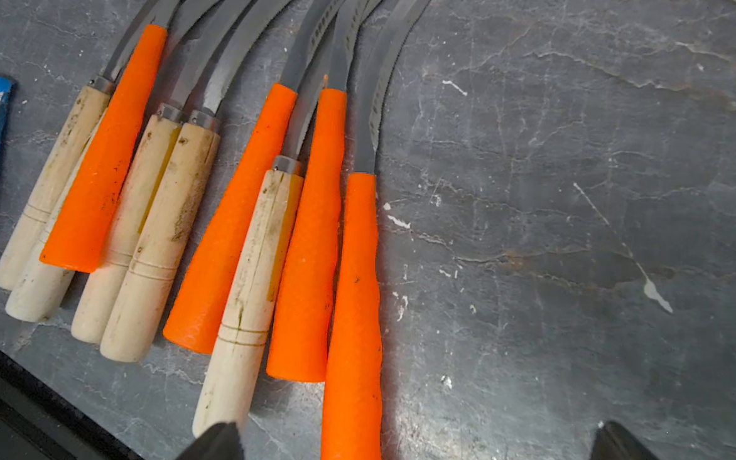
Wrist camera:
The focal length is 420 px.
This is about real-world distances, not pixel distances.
Q: If I drew a straight line from the spot at column 112, row 197 to the spot at column 275, row 397, how long would it be? Roughly is fine. Write numbers in words.
A: Fourteen centimetres
Q: From the camera's viewpoint, is the spot at column 44, row 311 closer in than the spot at column 275, row 397?
A: No
Q: Is the gap between the camera and the spot at column 57, row 118 smaller than 20 centimetres?
A: No
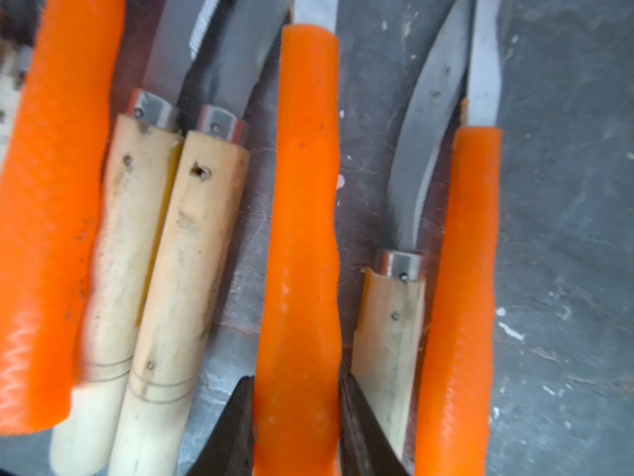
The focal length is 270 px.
Q: If I drew a straight line from the spot at column 49, row 277 to the spot at column 75, row 238, how long would it be? Roughly is fine. Write numbers in words.
A: One centimetre
Q: From the camera's viewpoint, is the spot at column 75, row 238 closer in than the spot at column 494, row 402?
A: Yes
Q: Is the gap between the camera and the spot at column 590, row 348 smaller than 6 centimetres?
A: No
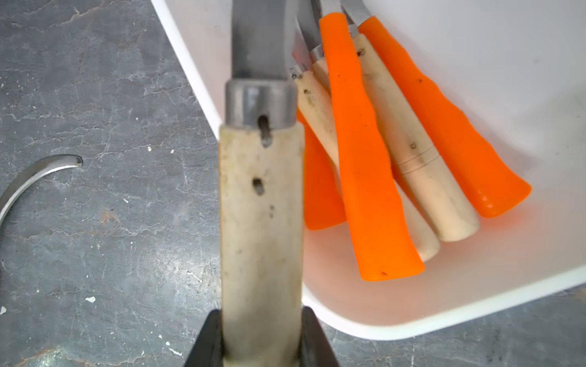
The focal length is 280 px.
Q: If I drew a straight line from the spot at column 240, row 354 to the spot at column 67, row 191, how long would it be? Roughly is fine. Write numbers in words.
A: Twenty-seven centimetres
Q: Is the gap between the camera and the spot at column 118, row 284 smaller than 60 centimetres?
A: Yes
